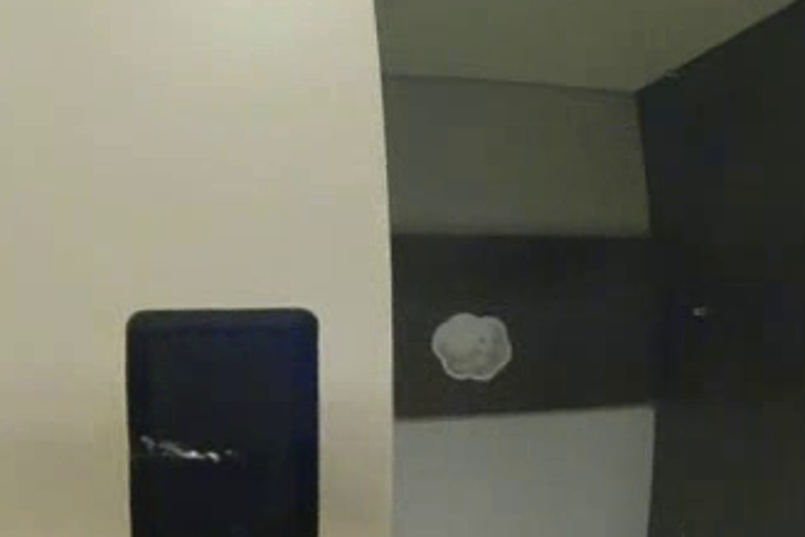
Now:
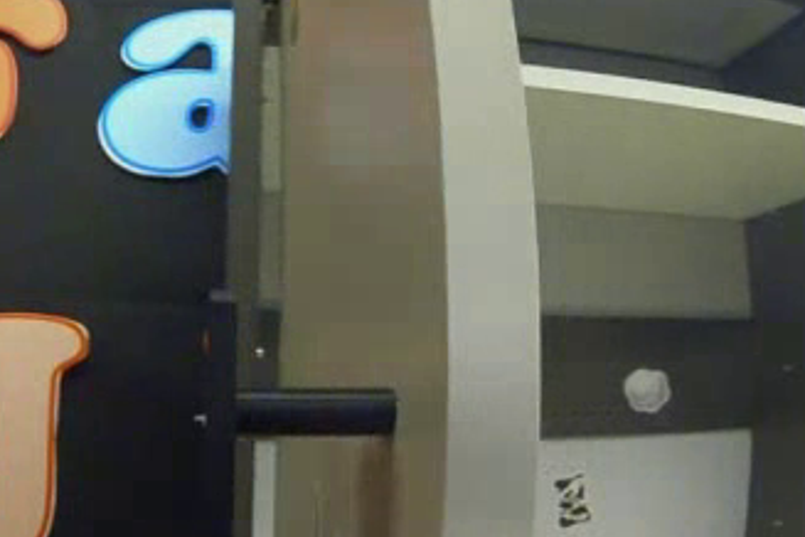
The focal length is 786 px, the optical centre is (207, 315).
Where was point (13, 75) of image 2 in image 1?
out of view
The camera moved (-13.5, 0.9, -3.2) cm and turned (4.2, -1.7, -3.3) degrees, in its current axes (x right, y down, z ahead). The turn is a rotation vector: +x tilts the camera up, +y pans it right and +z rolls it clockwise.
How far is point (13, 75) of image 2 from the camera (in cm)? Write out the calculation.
Same point in image 1: out of view, so can't triangulate
Depth ≈ 78.4 cm
